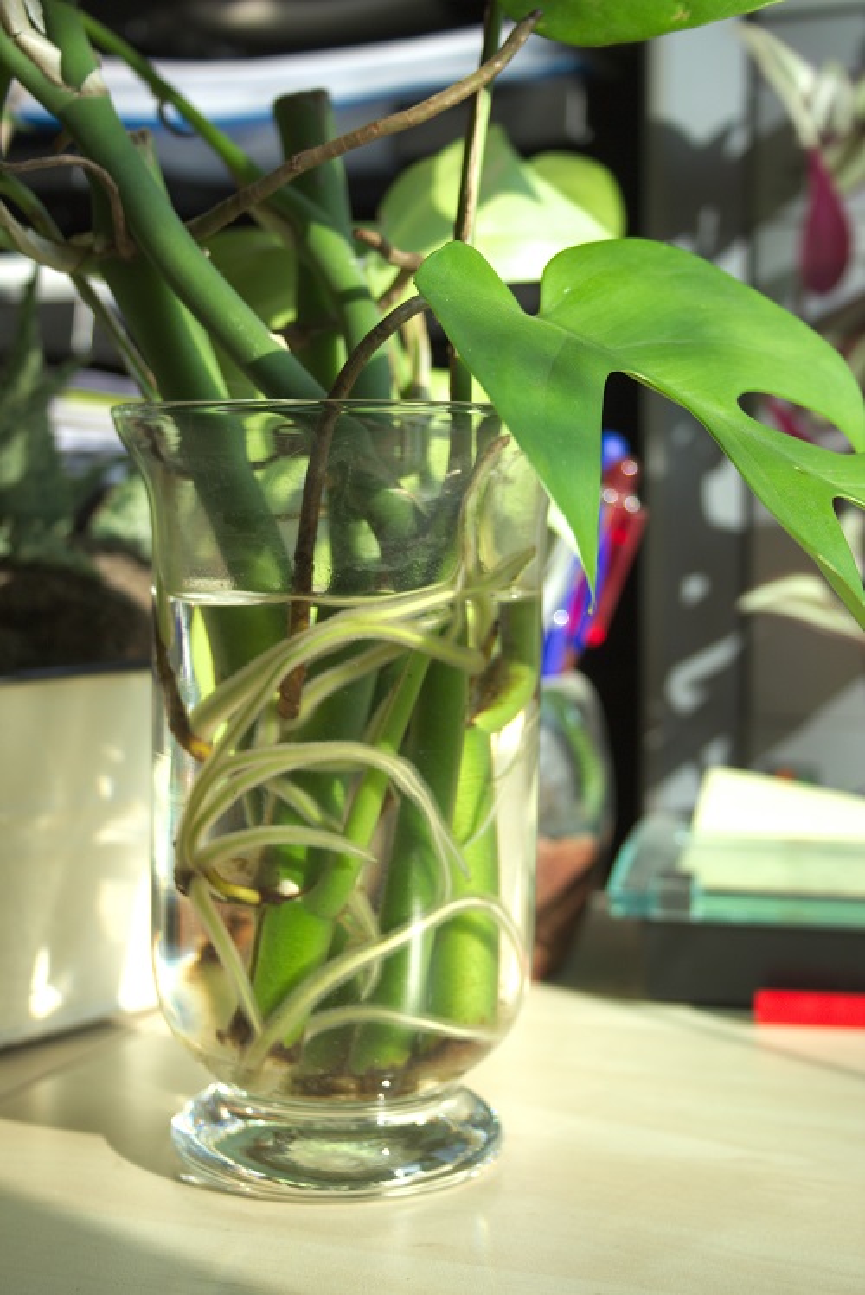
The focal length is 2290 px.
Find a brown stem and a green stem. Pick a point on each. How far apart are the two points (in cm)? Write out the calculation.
Brown stem: at (317, 491), depth ≈ 53.5 cm
Green stem: at (414, 870), depth ≈ 56.2 cm
Difference in the image plane ≈ 9.4 cm
Depth difference = 56.2 - 53.5 = 2.7 cm
Total distance = sqrt(difference in the image plane^2 + depth difference^2) = sqrt(9.4^2 + 2.7^2) = 9.8 cm
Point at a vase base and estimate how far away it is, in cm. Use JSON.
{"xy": [334, 1143], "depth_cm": 57.3}
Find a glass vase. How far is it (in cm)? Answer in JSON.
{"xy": [343, 782], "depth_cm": 55.6}
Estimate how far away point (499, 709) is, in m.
0.580
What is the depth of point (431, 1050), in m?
0.574
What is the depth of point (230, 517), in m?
0.555
